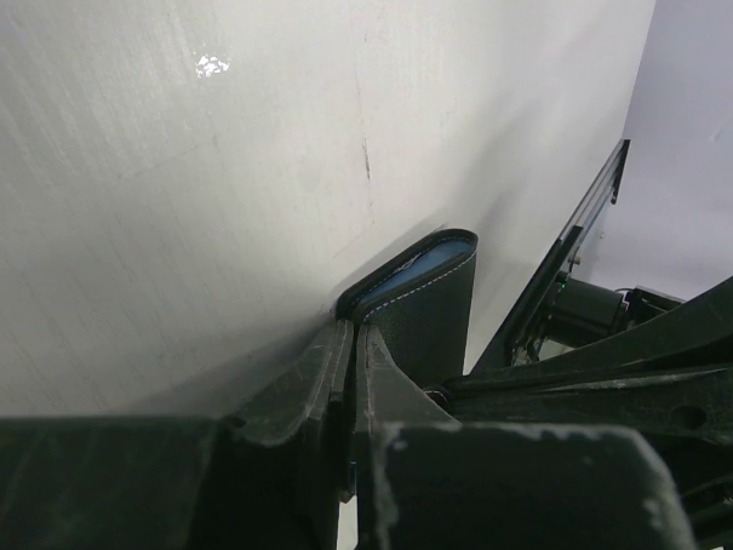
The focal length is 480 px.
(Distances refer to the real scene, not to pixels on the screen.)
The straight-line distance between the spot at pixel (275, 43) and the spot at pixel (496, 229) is 19.1 cm.
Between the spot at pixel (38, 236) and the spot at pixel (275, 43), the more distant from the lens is the spot at pixel (275, 43).
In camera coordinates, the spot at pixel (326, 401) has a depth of 8.5 cm.
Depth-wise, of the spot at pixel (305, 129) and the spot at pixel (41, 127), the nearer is the spot at pixel (41, 127).
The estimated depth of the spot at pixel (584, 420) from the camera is 16.0 cm.
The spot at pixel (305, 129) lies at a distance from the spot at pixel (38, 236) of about 6.2 cm.
